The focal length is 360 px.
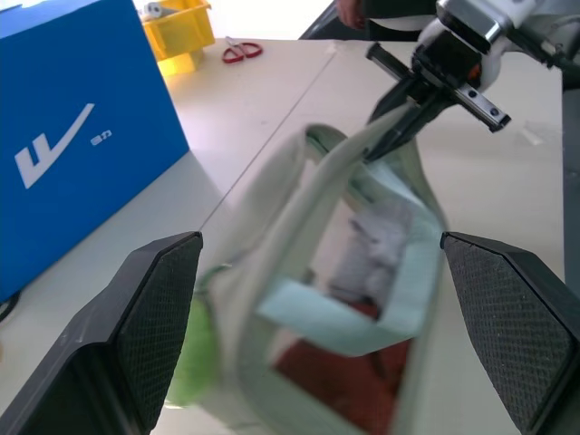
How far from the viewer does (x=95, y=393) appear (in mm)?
56

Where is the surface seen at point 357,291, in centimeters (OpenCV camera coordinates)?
(5.5, 5.9, 29.3)

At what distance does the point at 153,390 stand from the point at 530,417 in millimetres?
70

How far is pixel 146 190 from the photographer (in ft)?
1.65

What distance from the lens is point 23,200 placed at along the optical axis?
0.38 metres

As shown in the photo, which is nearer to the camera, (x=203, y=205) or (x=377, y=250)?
(x=377, y=250)

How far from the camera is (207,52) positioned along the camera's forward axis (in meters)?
0.80

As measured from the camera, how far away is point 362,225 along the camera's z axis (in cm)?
31.8

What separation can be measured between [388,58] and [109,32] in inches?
12.34

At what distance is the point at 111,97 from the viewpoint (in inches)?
16.55

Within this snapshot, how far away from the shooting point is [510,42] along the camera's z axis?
0.784 feet

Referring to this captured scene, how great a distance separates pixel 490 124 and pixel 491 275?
0.21 m

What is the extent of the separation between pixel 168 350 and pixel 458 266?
0.239 ft

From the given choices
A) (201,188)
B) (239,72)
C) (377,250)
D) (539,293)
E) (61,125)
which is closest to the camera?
(539,293)

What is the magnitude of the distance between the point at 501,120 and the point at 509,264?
0.708 feet

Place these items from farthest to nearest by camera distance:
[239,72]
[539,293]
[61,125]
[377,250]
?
[239,72]
[61,125]
[377,250]
[539,293]

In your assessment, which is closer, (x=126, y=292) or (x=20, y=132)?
(x=126, y=292)

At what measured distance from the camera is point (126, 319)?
0.197ft

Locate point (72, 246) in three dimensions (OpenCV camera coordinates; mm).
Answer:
(-273, 32, 442)

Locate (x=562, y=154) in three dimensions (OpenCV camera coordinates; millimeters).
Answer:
(324, -79, 421)

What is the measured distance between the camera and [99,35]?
15.33 inches

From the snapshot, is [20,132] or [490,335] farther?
[20,132]

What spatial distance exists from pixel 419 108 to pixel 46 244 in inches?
16.72
